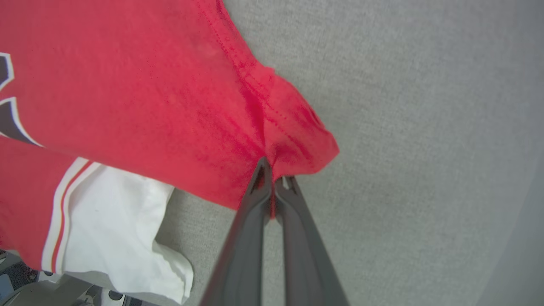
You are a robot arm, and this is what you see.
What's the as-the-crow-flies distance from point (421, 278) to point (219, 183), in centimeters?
20.1
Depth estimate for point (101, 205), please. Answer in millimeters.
157
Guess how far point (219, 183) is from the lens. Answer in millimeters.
163
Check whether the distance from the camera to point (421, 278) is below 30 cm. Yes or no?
Yes.
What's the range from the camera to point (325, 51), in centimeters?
15.5
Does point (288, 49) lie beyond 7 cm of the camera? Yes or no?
Yes.
